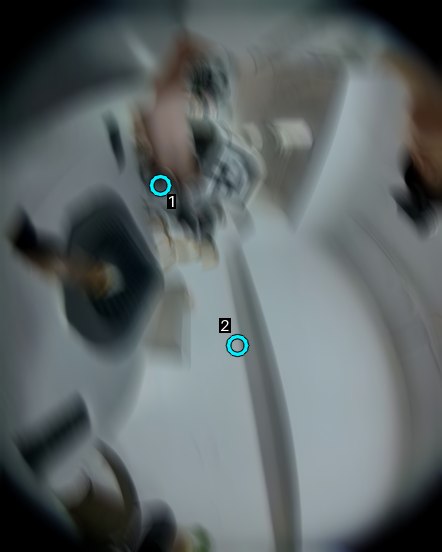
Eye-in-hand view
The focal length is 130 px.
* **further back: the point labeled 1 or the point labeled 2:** point labeled 2
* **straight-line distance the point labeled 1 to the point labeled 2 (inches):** 37
